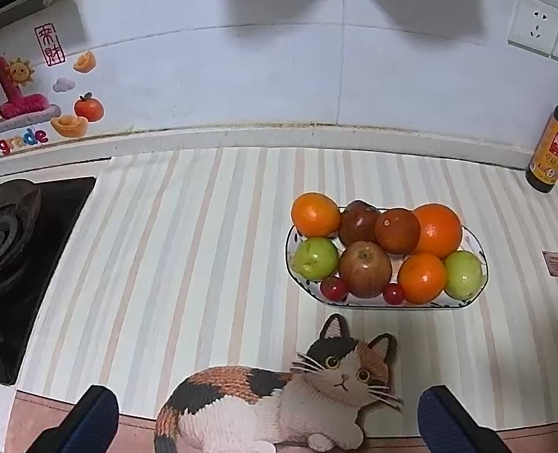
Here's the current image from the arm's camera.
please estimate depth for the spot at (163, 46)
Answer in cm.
It's about 51.8 cm away.
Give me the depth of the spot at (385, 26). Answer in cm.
Somewhere near 47.8 cm.
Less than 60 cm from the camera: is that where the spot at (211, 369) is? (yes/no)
yes
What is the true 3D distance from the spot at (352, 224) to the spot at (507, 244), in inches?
My estimate is 11.0 in.
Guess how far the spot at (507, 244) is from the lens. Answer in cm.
50.8 cm from the camera.
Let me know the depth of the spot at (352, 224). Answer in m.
Maybe 0.455 m.
